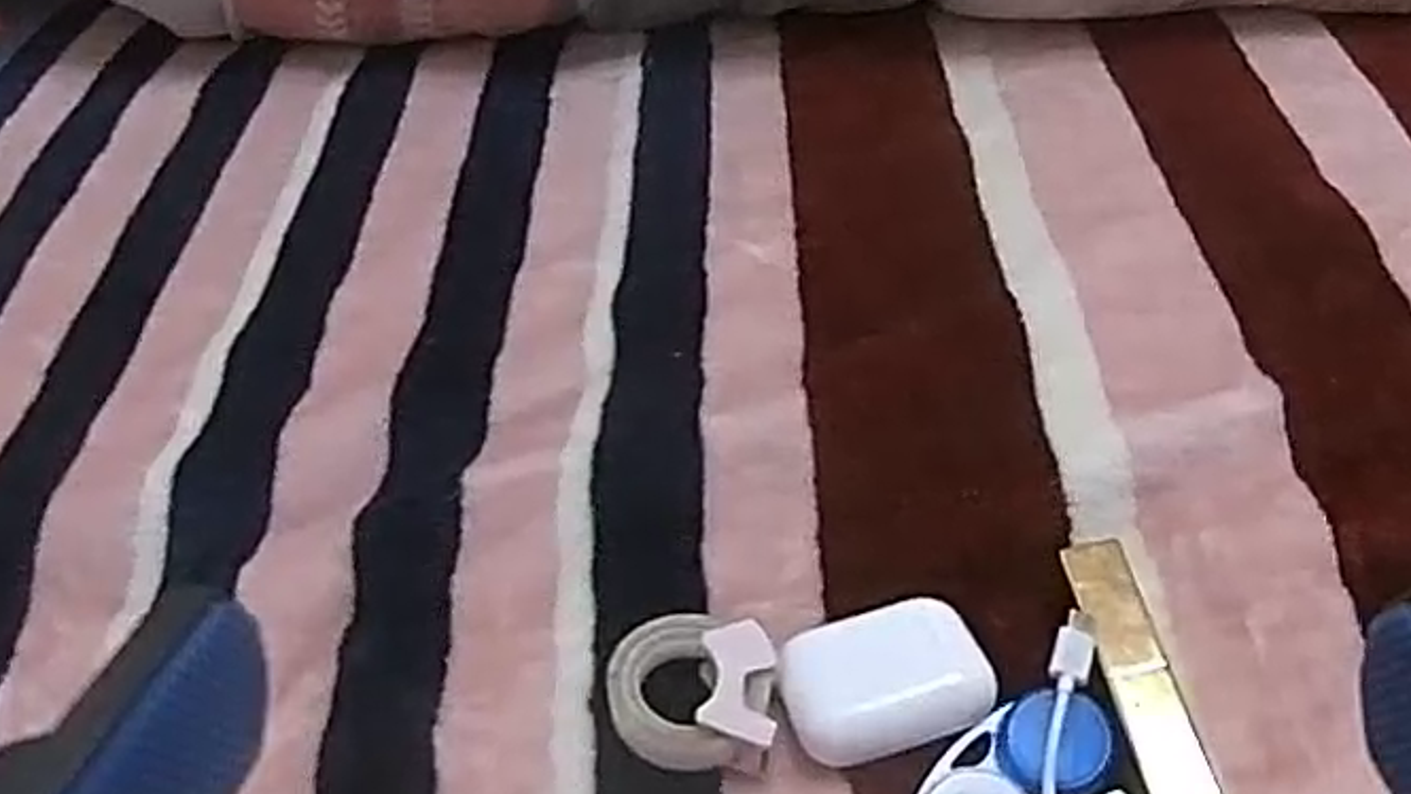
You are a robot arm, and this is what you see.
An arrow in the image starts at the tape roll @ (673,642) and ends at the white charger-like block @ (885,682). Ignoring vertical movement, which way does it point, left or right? Right.
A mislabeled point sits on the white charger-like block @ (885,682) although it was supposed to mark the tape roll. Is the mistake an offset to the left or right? Right.
